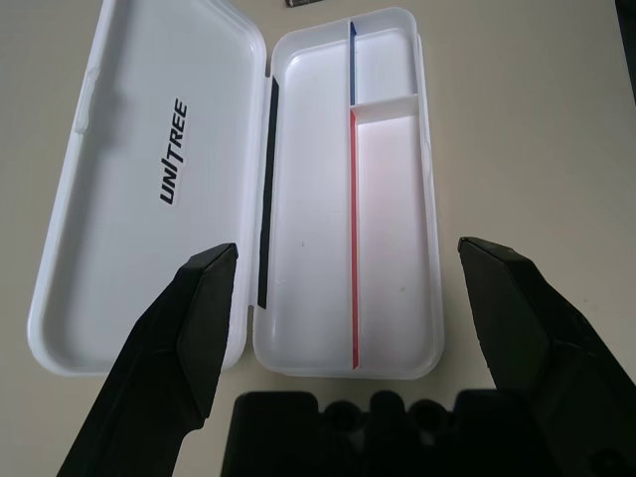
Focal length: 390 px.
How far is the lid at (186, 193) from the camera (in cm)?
17.1
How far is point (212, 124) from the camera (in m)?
0.193
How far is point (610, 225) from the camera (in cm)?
16.5
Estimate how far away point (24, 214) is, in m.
0.259
